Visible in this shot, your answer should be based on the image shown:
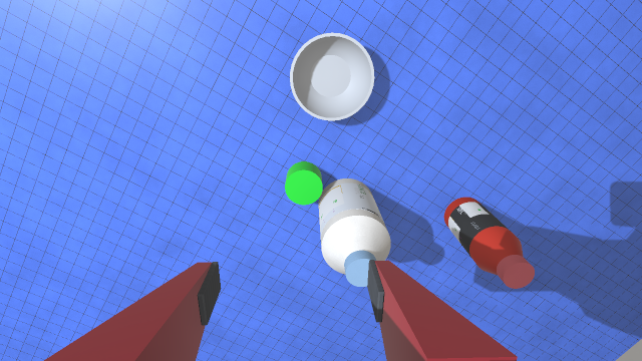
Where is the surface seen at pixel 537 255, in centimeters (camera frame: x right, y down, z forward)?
(29.6, 10.2, 47.6)

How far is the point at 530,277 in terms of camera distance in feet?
1.09

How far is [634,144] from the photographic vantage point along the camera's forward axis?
42.2cm

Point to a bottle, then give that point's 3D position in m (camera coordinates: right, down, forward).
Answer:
(351, 230), at (0.029, 0.046, 0.326)

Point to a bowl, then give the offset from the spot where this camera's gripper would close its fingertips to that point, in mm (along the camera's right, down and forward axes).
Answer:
(332, 76), offset (23, -150, 234)

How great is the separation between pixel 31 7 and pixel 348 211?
37.4 cm

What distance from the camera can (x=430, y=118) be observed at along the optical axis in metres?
0.40

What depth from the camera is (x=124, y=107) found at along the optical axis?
1.260 ft

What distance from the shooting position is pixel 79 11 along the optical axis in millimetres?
348

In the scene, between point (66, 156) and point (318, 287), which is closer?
point (66, 156)

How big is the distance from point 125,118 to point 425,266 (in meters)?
0.42

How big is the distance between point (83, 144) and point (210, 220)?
0.17 m

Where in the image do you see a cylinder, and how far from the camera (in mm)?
(303, 183), 392 mm

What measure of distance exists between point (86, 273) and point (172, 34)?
0.33 m

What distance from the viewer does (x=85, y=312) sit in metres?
0.48

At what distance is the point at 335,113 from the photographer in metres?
0.37

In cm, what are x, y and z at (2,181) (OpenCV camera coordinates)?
(-37.5, 0.1, 41.0)

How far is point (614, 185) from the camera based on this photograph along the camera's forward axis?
0.44 metres

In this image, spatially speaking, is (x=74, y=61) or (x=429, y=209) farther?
(x=429, y=209)

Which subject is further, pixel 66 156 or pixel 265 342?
pixel 265 342
